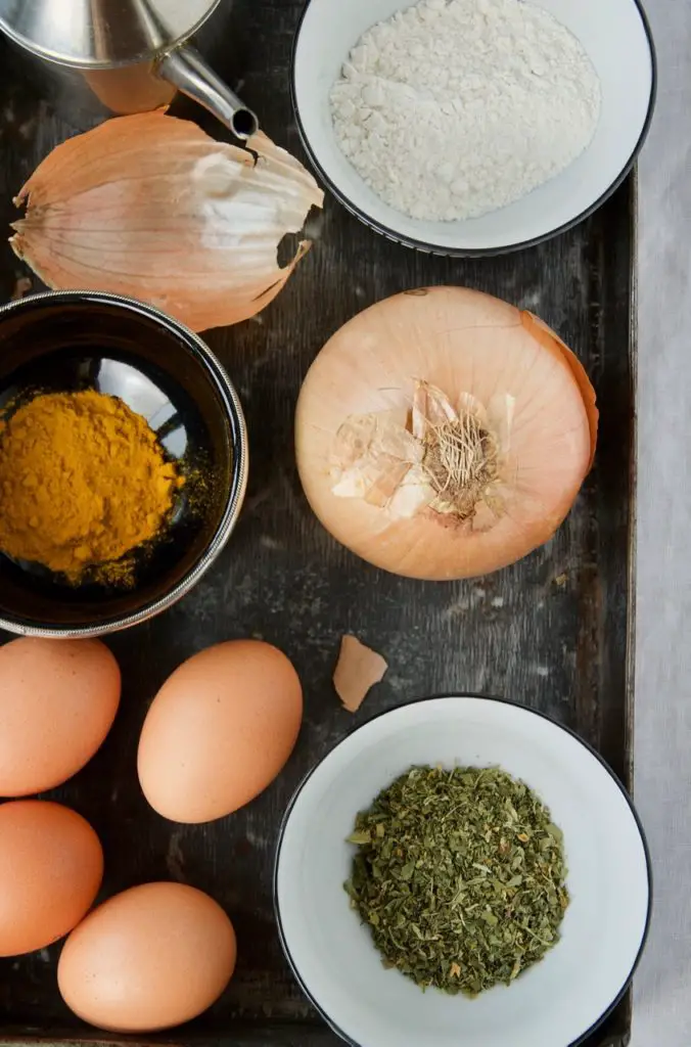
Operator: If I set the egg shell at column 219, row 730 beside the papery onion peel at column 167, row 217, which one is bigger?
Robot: The papery onion peel
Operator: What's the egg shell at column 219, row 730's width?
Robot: Approx. 1.6 inches
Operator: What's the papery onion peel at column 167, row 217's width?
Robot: Approx. 2.3 inches
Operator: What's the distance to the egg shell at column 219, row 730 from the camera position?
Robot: Approx. 16.8 inches
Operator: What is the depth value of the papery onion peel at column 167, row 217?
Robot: Approx. 18.3 inches
